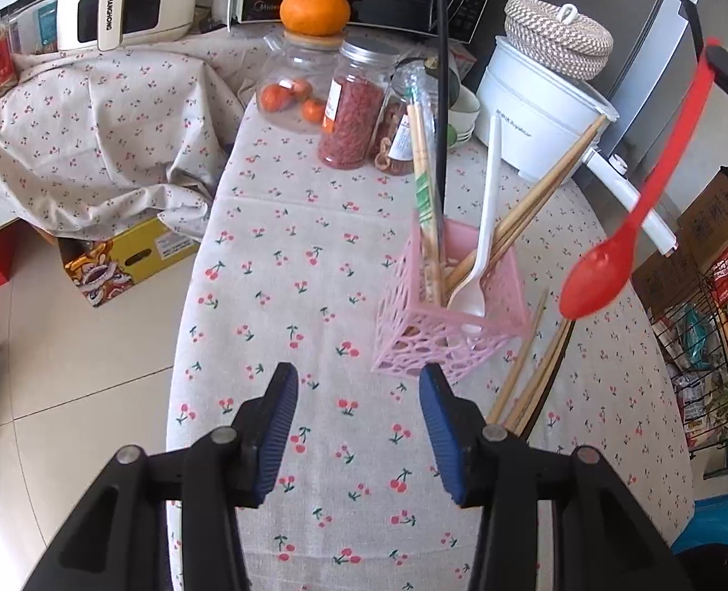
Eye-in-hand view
<question>Where along the depth axis is the pink basket located at <447, 321>, counting from the camera, in centimeters? No need to be exact.</question>
<answer>17 cm</answer>
<question>The loose chopsticks located at <537, 381> or the round bowl located at <464, 114>: which one is nearer the camera?</question>
<answer>The loose chopsticks</answer>
<question>How far back is the table located at <274, 253> relative to the black stick located at <442, 87>, as seen by the camera, in centimeters? No need to be exact.</question>
<answer>14 cm</answer>
<question>Range to the jars located at <350, 106>, in centimeters? No need to be exact.</question>
<answer>29 cm</answer>
<question>Please compute the straight-line distance between the table located at <274, 253> and the white spoon located at <479, 253>. (Unit: centimeters) No need to be exact.</question>
<answer>17 cm</answer>
